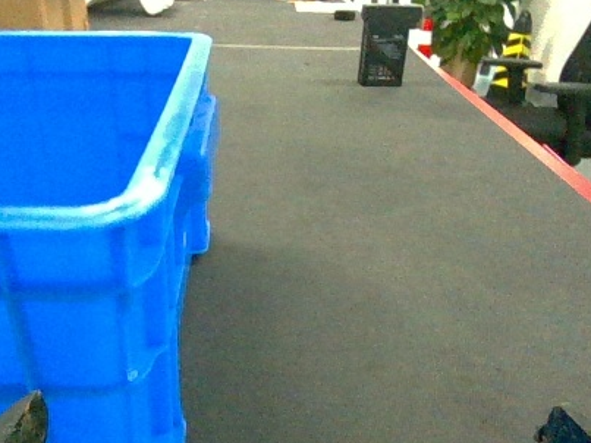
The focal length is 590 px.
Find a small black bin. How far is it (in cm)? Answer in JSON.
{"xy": [386, 47], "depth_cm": 102.1}
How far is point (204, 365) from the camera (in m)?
0.38
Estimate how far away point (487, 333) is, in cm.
41.6
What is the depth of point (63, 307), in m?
0.21
